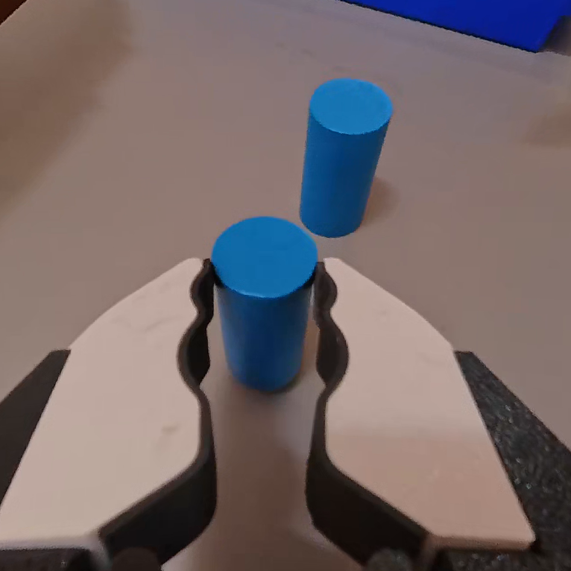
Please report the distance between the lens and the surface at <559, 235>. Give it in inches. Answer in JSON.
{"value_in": 9.0}
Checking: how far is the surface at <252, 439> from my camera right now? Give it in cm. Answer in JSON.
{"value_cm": 17.6}
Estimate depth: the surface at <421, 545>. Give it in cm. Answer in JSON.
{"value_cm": 6.1}
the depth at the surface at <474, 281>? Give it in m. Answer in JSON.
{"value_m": 0.214}
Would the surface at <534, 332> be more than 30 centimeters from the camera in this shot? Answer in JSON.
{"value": false}
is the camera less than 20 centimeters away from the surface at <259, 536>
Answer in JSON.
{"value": true}
